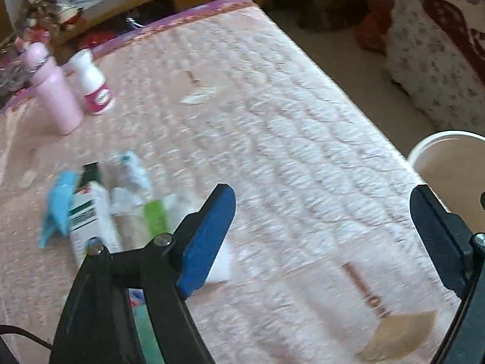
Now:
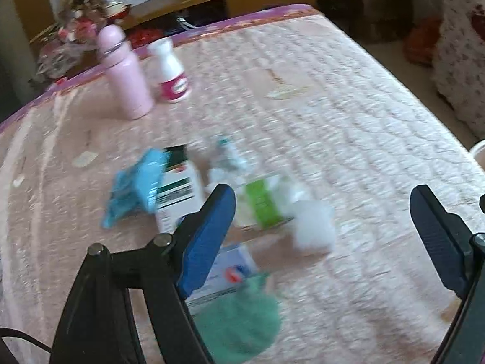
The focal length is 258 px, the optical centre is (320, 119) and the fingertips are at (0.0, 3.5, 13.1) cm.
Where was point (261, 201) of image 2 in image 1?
[158, 223]
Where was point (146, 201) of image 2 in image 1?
[61, 224]
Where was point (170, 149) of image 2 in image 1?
[86, 167]
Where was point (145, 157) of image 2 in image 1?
[60, 179]
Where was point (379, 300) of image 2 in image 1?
[281, 335]
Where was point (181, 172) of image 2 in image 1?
[86, 194]
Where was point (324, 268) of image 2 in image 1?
[222, 296]
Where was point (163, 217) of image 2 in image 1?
[76, 239]
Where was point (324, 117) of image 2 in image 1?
[234, 123]
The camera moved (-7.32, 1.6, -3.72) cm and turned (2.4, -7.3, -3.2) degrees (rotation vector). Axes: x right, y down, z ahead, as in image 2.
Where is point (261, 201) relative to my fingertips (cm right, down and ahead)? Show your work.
Same point in image 1: (158, 223)
Lens distortion: too large to triangulate
Estimated depth: about 23.9 cm
Right of the camera: about -5.8 cm
Down from the camera: about 8.0 cm
From the fingertips = (right, down, depth) - fingertips = (-5.8, 8.0, 23.9) - (0.0, 3.5, 13.1) = (-5.8, 4.5, 10.8) cm
Would the fingertips close on that exact spot? no
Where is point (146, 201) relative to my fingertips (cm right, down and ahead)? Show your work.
Same point in image 1: (61, 224)
Lens distortion: too large to triangulate
Estimated depth: about 20.3 cm
Right of the camera: about -17.2 cm
Down from the camera: about 8.1 cm
From the fingertips = (right, down, depth) - fingertips = (-17.2, 8.1, 20.3) - (0.0, 3.5, 13.1) = (-17.2, 4.6, 7.2) cm
Would the fingertips close on that exact spot? no
